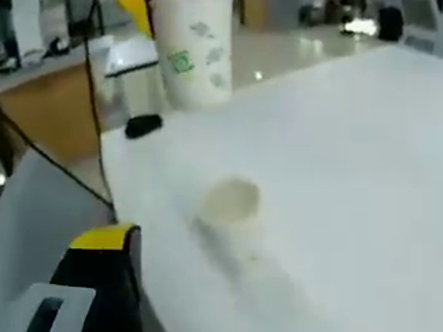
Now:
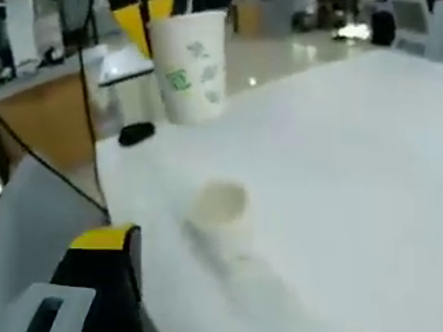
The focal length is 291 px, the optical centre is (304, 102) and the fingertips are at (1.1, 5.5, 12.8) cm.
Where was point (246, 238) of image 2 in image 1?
[257, 236]
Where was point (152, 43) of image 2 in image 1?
[155, 22]
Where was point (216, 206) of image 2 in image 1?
[226, 204]
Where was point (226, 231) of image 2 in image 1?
[238, 229]
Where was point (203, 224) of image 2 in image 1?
[213, 221]
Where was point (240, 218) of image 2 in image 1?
[254, 217]
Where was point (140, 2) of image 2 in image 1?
out of view
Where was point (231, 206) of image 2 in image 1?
[243, 204]
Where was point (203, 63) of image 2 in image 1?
[208, 44]
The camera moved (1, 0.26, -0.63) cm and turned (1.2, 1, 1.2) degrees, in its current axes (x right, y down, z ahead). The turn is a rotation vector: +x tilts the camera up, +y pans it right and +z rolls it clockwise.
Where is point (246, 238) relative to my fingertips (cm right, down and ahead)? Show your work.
In image 1: (257, 236)
Lens distortion: too large to triangulate
Estimated depth ~ 28.0 cm
Right of the camera ~ -6.1 cm
Down from the camera ~ 14.3 cm
From the fingertips = (right, down, depth) - fingertips = (-6.1, 14.3, 28.0) - (1.1, 5.5, 12.8) = (-7.2, 8.8, 15.2) cm
Between the fingers? no
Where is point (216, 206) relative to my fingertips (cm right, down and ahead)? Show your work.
In image 1: (226, 204)
Lens distortion: too large to triangulate
Estimated depth ~ 27.0 cm
Right of the camera ~ -8.9 cm
Down from the camera ~ 10.4 cm
From the fingertips = (right, down, depth) - fingertips = (-8.9, 10.4, 27.0) - (1.1, 5.5, 12.8) = (-10.0, 4.9, 14.2) cm
Between the fingers? no
